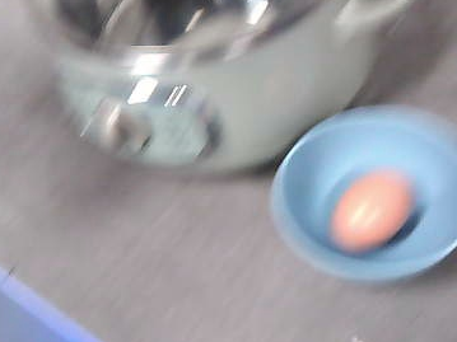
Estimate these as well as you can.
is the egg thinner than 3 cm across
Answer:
no
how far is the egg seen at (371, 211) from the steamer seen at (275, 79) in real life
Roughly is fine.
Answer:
roughly 10 cm
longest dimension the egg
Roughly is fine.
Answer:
roughly 6 cm
